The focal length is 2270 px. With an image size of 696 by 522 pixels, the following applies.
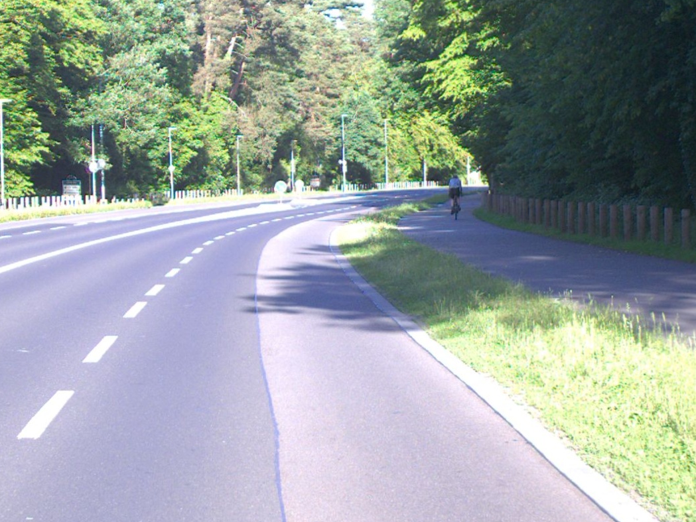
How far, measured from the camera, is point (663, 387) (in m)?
15.4

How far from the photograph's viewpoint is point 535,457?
12666 mm

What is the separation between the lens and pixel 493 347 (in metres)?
20.2

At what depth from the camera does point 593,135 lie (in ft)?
204

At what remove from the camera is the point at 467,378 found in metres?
17.5

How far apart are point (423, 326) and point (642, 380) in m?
7.77

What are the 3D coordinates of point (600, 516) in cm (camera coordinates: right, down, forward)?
(116, 116, 1052)

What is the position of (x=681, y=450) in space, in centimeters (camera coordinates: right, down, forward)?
(183, 103, 1263)

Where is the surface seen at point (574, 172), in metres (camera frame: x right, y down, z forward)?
(6.64, -2.57, 67.04)

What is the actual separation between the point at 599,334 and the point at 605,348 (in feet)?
5.16

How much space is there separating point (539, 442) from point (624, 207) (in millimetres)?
37816

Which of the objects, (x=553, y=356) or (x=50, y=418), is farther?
(x=553, y=356)

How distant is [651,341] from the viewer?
1862 centimetres

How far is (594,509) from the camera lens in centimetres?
1076

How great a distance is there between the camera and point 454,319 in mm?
23890

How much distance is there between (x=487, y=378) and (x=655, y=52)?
32.1m

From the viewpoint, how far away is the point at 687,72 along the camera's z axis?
4314 centimetres

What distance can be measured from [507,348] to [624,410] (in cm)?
512

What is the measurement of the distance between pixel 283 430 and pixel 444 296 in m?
14.4
